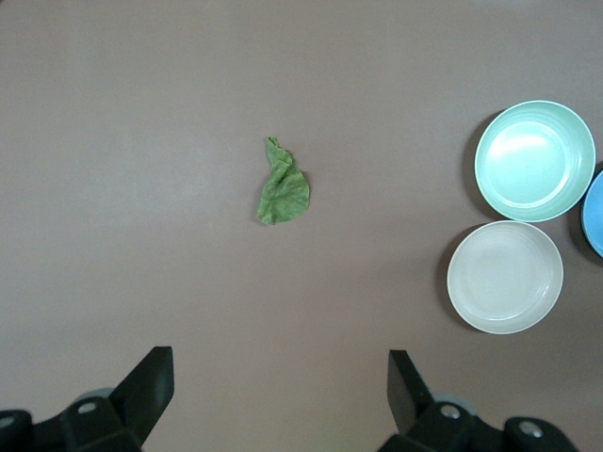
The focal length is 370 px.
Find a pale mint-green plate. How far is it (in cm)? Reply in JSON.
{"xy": [534, 155], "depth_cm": 61.0}
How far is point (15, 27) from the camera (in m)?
0.602
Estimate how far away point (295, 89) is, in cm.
60.9
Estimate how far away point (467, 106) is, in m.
0.610
